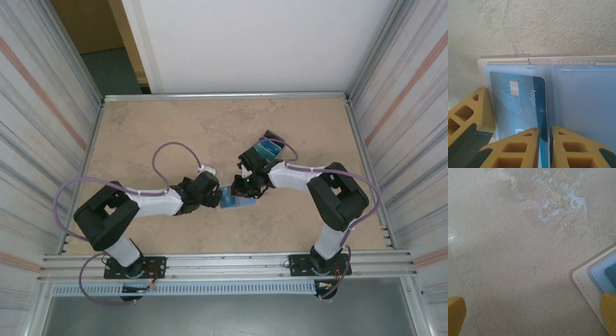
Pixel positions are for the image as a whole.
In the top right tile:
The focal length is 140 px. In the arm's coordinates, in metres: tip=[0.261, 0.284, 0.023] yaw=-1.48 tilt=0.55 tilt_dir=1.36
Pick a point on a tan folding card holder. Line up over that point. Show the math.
Tan folding card holder: pixel (601, 105)
Spot straight below the gripper: (550, 127)
Offset right in the picture ~ 0.031 m
Offset up in the picture ~ 0.025 m
Picture right, in the arm's axes = (cos(yaw), sin(yaw)) = (cos(-1.48), sin(-1.48)) = (0.091, -0.996)
Picture up, in the arm's axes = (-sin(yaw), cos(yaw)) = (0.996, 0.091)
Move = offset right * picture right + offset up * picture up = 0.031 * (0.091, -0.996) + 0.025 * (0.996, 0.091) = (0.028, -0.029) m
Target = tip + move = (0.261, 0.284) + (0.028, -0.029) = (0.289, 0.255) m
Length of the move = sqrt(0.028**2 + (-0.029)**2) = 0.040 m
Already lined up (within 0.02 m)? 0.040 >= 0.02, so no
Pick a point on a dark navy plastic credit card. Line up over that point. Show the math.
Dark navy plastic credit card: pixel (520, 101)
Spot straight below the gripper: (550, 127)
Offset right in the picture ~ -0.027 m
Offset up in the picture ~ 0.014 m
Picture right, in the arm's axes = (cos(yaw), sin(yaw)) = (cos(-1.48), sin(-1.48)) = (0.091, -0.996)
Picture up, in the arm's axes = (-sin(yaw), cos(yaw)) = (0.996, 0.091)
Move = offset right * picture right + offset up * picture up = -0.027 * (0.091, -0.996) + 0.014 * (0.996, 0.091) = (0.011, 0.028) m
Target = tip + move = (0.261, 0.284) + (0.011, 0.028) = (0.272, 0.312) m
Length of the move = sqrt(0.011**2 + 0.028**2) = 0.030 m
Already lined up (within 0.02 m)? 0.030 >= 0.02, so no
